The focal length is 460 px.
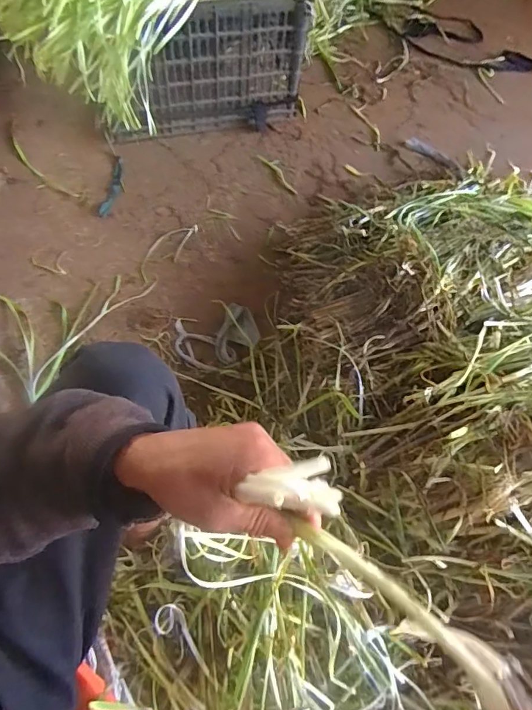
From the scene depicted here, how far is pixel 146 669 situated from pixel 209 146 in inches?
44.67

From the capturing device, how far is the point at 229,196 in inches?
44.71

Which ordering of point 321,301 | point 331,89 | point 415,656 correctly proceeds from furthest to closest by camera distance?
point 331,89 → point 321,301 → point 415,656

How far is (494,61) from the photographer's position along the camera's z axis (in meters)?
1.480

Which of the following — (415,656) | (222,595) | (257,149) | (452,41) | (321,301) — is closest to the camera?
(222,595)

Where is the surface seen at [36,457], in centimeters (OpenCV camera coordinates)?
(-16.4, 7.3, 32.5)

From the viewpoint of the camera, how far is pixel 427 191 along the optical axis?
3.728ft

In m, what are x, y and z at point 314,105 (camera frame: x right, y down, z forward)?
(0.133, -0.686, 1.281)

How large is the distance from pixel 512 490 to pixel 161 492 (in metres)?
0.548

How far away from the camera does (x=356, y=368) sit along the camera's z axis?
0.813 m

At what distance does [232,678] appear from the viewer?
563 millimetres

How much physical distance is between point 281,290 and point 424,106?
78.5 cm

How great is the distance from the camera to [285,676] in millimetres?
605

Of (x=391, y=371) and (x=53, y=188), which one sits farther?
(x=53, y=188)

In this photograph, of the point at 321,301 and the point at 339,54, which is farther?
the point at 339,54

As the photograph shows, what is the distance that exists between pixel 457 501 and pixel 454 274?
0.404m

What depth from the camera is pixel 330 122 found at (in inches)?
50.03

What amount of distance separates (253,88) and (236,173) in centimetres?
21.8

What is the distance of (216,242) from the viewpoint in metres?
1.075

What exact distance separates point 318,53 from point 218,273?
0.879 meters

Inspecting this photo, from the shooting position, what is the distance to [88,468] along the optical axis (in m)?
0.312

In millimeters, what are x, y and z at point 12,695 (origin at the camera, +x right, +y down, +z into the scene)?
(-224, 301, 401)

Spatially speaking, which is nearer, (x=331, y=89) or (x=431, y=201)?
(x=431, y=201)
